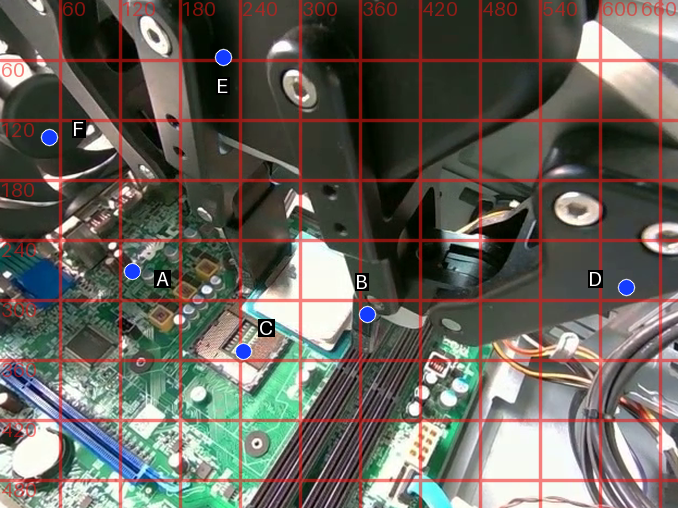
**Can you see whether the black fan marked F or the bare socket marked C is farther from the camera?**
My answer is the bare socket.

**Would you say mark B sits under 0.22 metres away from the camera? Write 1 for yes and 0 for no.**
1

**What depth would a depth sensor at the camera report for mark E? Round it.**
Somewhere near 0.08 metres.

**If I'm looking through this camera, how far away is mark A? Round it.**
That's 0.25 metres.

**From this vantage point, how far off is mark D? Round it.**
Approximately 0.07 metres.

